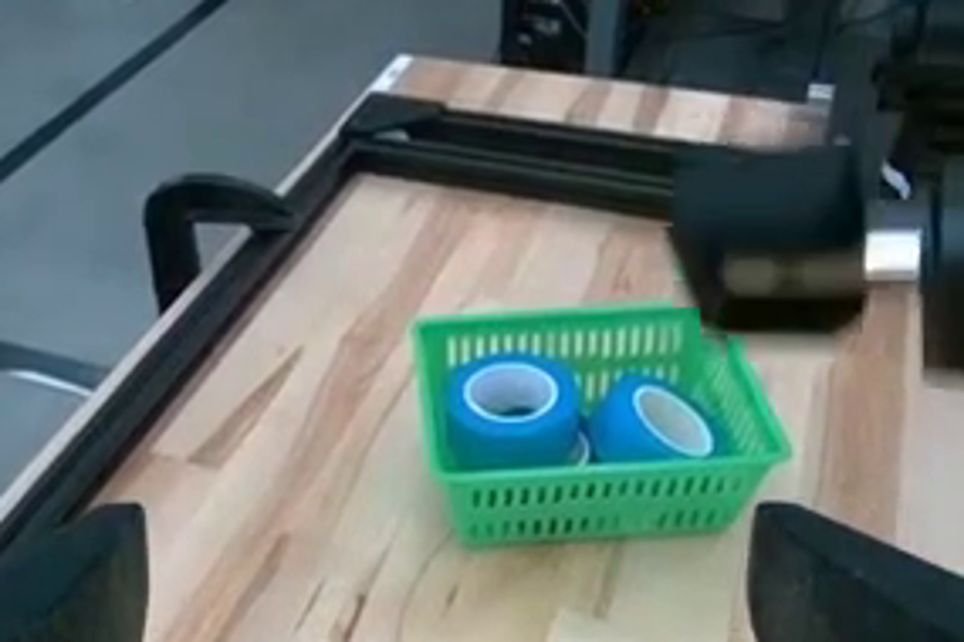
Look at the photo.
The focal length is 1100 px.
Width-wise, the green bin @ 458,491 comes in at 0.153 meters.
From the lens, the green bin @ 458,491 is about 0.465 meters away.
